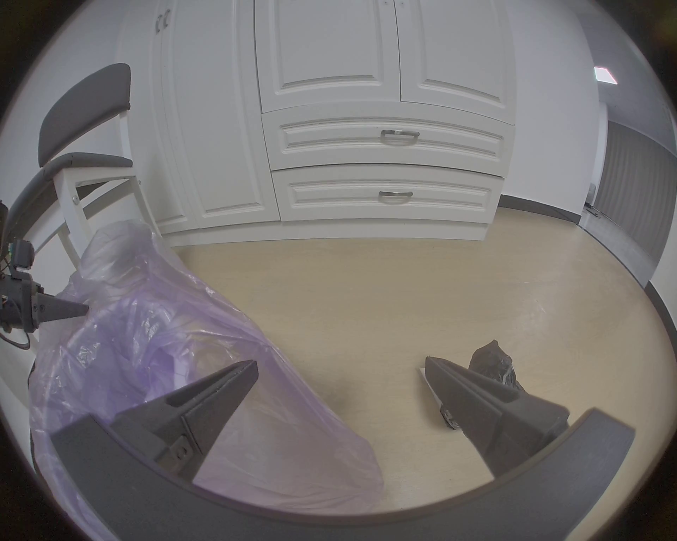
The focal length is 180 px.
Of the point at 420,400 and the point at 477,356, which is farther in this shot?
the point at 420,400

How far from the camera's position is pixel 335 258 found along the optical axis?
0.574 metres

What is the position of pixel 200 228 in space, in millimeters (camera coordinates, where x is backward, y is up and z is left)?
(-679, 187, 606)

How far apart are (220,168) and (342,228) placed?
0.487 meters

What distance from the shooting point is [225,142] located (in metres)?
0.459

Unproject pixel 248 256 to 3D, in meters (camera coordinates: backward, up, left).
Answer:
(-0.618, 0.051, 0.323)

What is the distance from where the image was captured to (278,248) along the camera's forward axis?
0.651 meters

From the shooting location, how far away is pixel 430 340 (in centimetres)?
32.5

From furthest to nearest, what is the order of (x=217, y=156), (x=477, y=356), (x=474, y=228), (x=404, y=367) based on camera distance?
1. (x=474, y=228)
2. (x=217, y=156)
3. (x=404, y=367)
4. (x=477, y=356)

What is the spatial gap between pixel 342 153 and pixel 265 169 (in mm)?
251

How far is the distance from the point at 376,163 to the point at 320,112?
21.6 cm

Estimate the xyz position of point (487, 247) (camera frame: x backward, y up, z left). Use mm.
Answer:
(-579, 90, -578)

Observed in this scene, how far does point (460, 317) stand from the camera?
356 millimetres

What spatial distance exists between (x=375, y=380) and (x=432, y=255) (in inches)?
17.39

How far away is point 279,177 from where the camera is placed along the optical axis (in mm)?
534

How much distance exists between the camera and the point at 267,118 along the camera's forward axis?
416 mm

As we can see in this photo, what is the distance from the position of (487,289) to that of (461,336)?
203mm

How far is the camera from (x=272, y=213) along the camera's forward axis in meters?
0.619

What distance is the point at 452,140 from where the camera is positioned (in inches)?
16.10

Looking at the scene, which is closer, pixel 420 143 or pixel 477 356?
pixel 477 356

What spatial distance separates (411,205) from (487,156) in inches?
12.10

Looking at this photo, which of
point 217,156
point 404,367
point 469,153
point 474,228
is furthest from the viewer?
point 474,228

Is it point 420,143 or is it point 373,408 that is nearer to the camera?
point 373,408
